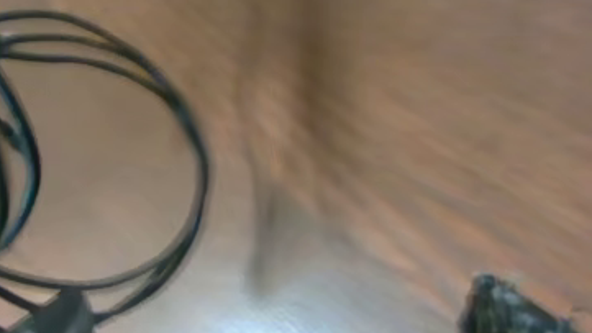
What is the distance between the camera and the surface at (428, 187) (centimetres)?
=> 33.4 cm
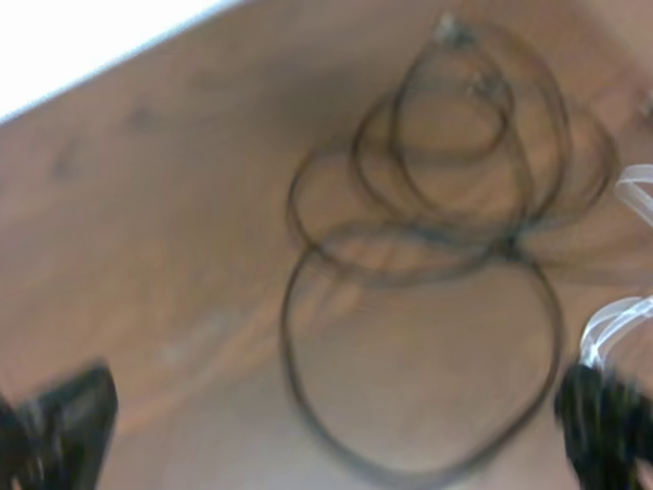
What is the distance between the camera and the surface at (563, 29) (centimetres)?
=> 44.9 cm
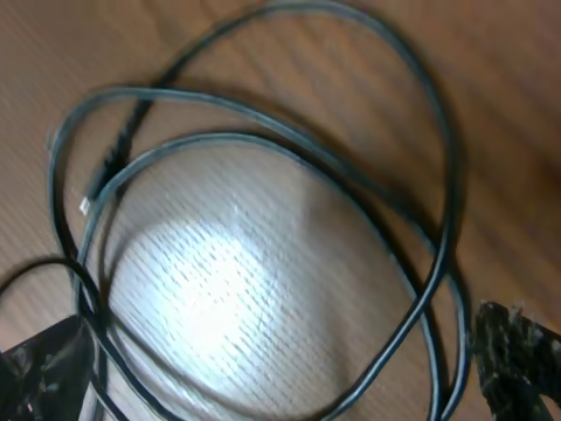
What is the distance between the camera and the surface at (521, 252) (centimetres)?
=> 14.4 cm
